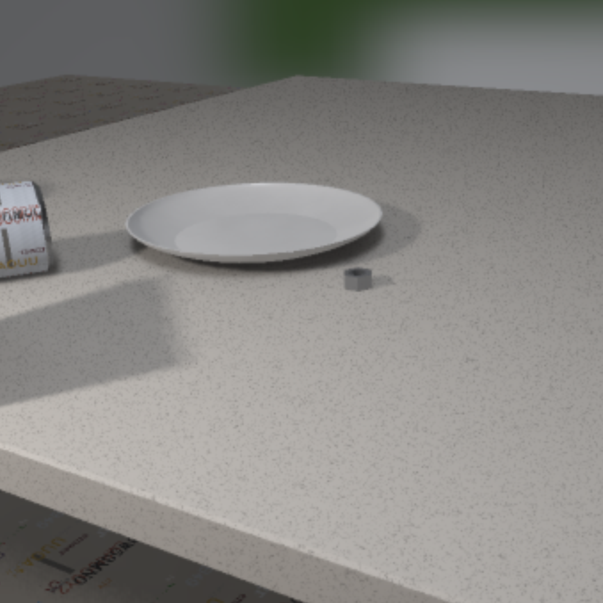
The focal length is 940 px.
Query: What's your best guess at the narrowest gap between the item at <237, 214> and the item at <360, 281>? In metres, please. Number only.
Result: 0.029
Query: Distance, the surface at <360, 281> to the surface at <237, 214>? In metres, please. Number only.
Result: 0.214
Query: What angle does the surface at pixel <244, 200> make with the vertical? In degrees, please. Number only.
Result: 66
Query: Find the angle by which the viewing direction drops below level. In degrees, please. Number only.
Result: 21
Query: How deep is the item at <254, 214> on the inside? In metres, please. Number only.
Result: 0.018
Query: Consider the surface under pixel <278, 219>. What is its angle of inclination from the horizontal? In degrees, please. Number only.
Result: 1
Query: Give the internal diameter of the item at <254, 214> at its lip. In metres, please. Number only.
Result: 0.201
